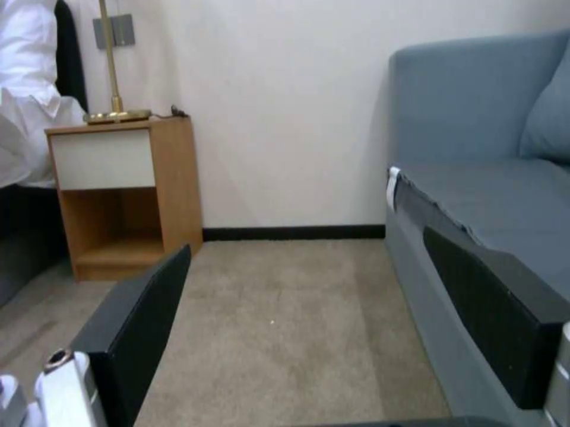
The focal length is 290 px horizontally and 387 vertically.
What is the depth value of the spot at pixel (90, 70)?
Approximately 1258mm.
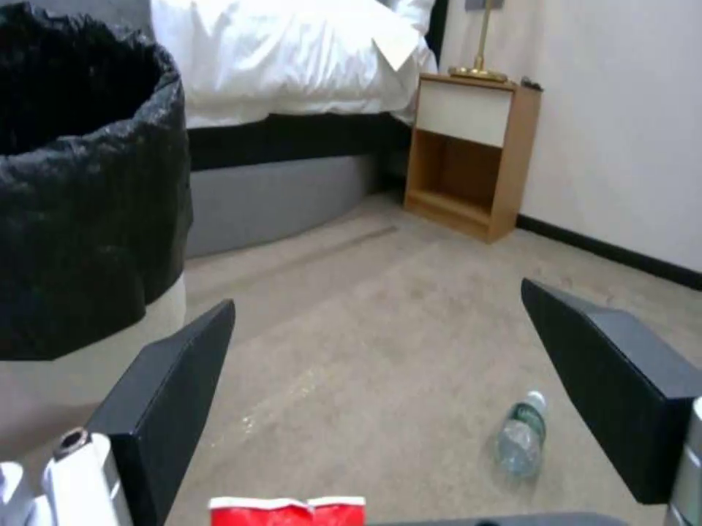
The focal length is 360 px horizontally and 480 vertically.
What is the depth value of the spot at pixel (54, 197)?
Approximately 275mm.
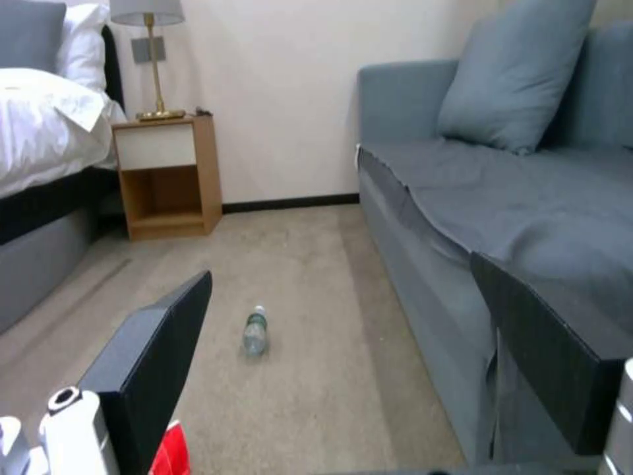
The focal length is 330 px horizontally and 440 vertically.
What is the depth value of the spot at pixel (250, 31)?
Approximately 1730mm.
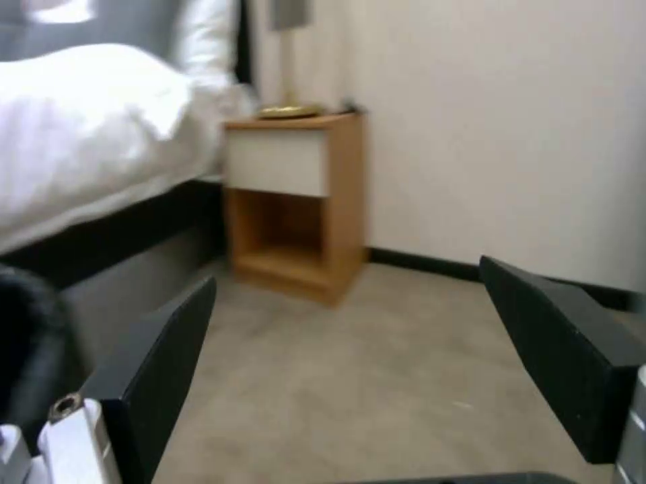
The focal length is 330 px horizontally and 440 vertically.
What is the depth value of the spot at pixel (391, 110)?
Approximately 1135mm.
